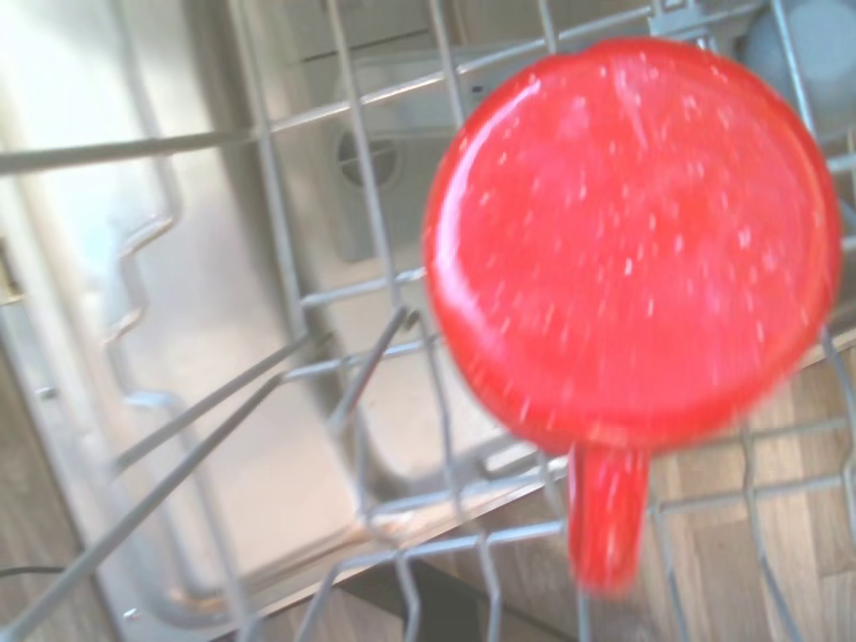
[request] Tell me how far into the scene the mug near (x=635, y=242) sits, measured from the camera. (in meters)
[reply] about 0.160 meters
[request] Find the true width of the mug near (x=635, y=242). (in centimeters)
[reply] about 8.1 centimeters
